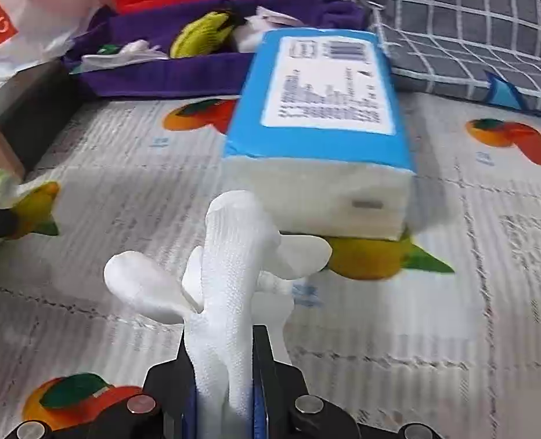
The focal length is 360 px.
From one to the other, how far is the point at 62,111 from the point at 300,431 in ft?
1.147

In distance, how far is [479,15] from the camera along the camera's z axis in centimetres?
32.2

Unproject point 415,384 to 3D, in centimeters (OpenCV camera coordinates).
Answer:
(6.7, 7.1, 13.8)

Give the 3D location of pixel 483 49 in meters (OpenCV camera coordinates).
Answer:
(0.256, -0.201, 0.333)

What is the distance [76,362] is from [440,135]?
0.925 ft

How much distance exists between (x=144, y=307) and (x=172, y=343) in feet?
0.190

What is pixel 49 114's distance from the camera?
0.281m

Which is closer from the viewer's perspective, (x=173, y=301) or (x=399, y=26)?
(x=173, y=301)

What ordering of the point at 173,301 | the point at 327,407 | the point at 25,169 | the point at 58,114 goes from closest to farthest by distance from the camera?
the point at 327,407 → the point at 173,301 → the point at 25,169 → the point at 58,114

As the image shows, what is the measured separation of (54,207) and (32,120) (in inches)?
3.92

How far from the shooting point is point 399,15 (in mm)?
339

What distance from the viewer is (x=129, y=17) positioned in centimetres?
43.9

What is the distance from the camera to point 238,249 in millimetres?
114

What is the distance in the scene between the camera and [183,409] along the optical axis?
0.230 feet

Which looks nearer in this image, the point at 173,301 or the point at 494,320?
the point at 173,301

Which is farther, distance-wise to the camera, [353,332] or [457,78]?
[457,78]

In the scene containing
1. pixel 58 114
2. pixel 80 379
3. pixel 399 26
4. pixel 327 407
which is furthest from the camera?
pixel 399 26

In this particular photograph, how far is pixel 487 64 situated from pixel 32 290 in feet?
1.389

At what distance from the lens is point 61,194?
0.242m

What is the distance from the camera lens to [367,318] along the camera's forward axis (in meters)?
0.161

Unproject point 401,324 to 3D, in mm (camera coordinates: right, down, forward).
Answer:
(64, 48, 157)

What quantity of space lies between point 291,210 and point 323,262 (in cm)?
3.1

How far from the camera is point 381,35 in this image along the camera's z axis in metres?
0.297
